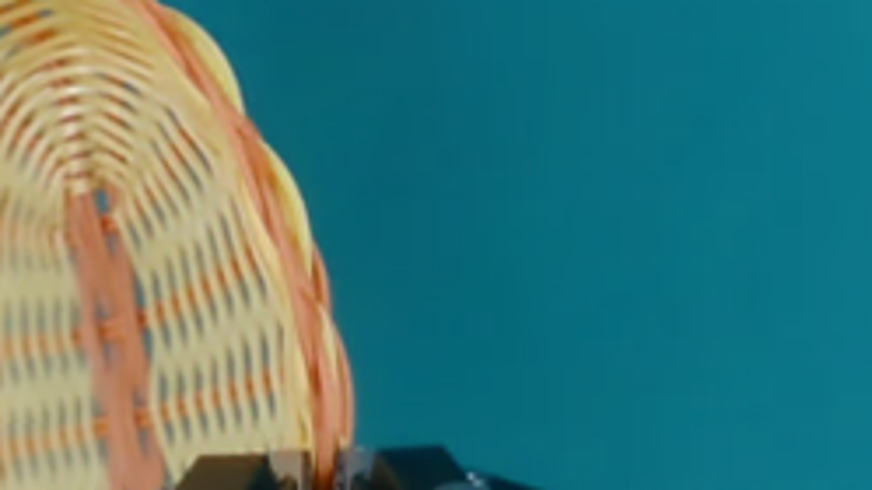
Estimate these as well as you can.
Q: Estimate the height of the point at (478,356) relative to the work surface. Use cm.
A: 0.0
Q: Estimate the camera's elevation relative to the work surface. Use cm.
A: 45.4
